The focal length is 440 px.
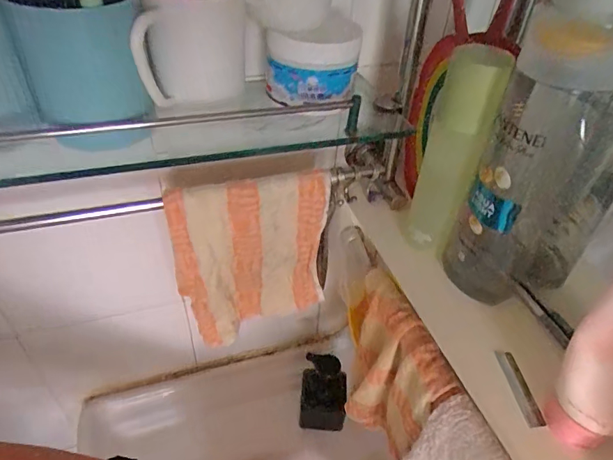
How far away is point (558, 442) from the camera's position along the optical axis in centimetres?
29.2

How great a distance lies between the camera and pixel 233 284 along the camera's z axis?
0.470 metres

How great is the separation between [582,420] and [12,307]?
1.852 feet

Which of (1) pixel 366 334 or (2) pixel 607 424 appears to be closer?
(2) pixel 607 424

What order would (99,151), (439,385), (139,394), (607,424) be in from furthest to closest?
(139,394)
(439,385)
(99,151)
(607,424)

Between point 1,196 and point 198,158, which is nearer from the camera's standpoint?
point 198,158

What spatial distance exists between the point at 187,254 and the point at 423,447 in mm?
283

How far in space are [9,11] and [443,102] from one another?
28.8 cm

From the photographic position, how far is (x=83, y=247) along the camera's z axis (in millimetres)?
484

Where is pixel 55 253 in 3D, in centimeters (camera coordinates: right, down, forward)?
(-27.1, 2.5, 47.9)

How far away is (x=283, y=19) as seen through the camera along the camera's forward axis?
38.6cm

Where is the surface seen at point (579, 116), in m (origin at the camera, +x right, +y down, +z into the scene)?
(0.170, -0.071, 0.277)

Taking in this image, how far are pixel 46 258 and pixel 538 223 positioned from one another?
48.6cm

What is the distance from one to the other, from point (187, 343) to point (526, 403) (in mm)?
454

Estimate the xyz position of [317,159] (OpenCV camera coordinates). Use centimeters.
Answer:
(1.2, -7.8, 49.6)

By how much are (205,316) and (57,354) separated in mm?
242

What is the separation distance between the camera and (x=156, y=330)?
0.601 metres

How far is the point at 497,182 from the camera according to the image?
1.027 ft

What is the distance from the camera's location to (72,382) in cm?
60.7

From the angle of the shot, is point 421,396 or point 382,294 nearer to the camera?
point 421,396

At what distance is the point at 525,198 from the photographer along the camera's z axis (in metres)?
0.323

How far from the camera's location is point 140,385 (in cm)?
65.9

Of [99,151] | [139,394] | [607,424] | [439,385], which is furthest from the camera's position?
[139,394]
